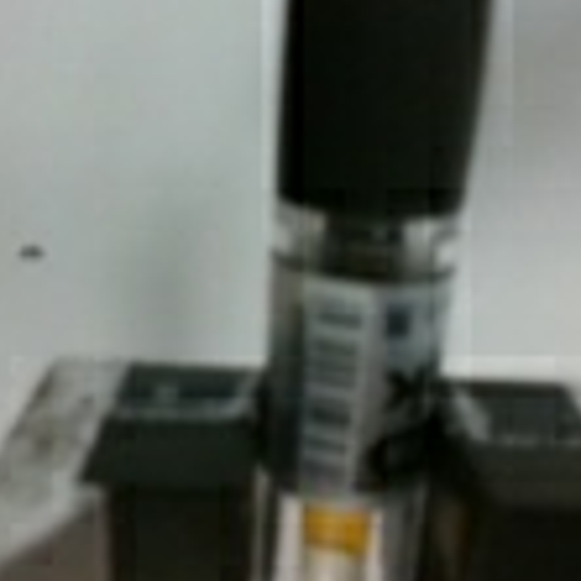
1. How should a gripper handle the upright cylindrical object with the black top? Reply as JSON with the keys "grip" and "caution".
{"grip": "Close the jaws evenly on both sides of the cylindrical body and keep it upright.", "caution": "Use moderate force so it does not slip or get crushed."}
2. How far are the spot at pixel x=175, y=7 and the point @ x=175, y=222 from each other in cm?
approximately 3 centimeters
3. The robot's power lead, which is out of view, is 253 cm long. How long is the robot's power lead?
253 cm long.
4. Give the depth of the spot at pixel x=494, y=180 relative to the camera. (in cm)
approximately 12 centimeters
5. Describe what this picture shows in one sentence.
A blurry close-up shows an upright cylindrical object with a black top and a printed label, between two dark gripper jaws against a pale background.
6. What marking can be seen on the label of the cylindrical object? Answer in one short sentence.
The label has a pale strip with a column of dark bars, like a barcode.
